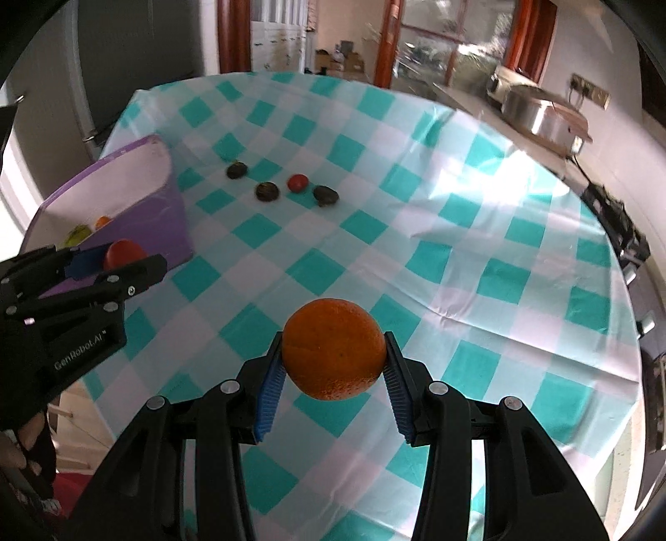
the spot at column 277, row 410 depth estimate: 22.4cm
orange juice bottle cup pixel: not found
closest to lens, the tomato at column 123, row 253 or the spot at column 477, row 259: the tomato at column 123, row 253
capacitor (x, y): not in view
